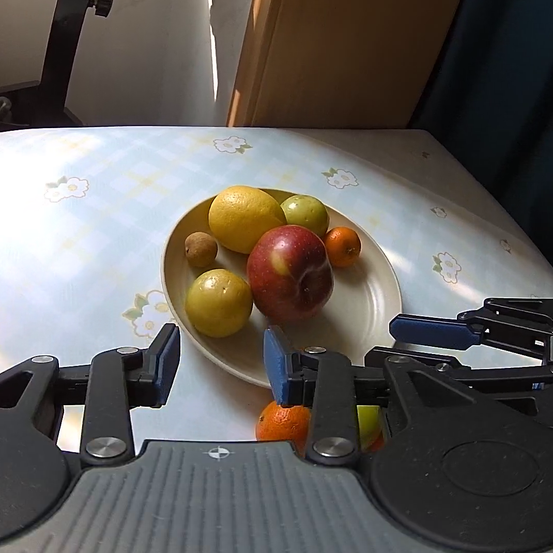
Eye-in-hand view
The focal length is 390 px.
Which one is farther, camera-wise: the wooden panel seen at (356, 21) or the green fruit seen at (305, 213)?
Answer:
It would be the wooden panel.
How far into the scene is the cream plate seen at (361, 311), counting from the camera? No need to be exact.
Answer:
Roughly 31 centimeters from the viewpoint.
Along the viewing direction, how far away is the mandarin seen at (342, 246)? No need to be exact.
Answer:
I'd estimate 32 centimeters.
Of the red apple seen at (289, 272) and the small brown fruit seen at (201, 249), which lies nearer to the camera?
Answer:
The red apple is closer.
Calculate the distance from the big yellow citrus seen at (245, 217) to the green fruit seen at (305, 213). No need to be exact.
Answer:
Roughly 6 centimeters.
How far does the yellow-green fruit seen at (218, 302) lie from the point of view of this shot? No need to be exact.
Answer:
Somewhere near 25 centimeters.
